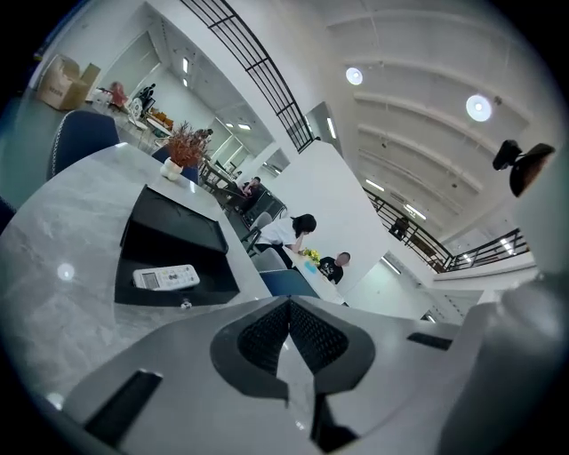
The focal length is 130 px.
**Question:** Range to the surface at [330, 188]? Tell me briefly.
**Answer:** Its depth is about 3.05 metres.

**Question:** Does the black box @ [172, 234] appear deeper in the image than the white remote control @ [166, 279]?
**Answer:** yep

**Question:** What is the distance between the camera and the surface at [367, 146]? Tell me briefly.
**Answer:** The camera is 4.69 metres from the surface at [367, 146].

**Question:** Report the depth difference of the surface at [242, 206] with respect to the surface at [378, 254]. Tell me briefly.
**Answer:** It's 1.12 metres deeper.

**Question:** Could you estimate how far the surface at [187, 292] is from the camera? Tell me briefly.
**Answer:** Somewhere near 0.18 metres.

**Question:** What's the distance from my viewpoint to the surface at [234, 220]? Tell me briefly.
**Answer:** Roughly 2.96 metres.

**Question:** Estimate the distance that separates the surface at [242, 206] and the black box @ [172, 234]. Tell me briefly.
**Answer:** About 3.44 metres.

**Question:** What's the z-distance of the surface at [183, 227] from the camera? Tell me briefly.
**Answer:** About 0.28 metres from the camera.

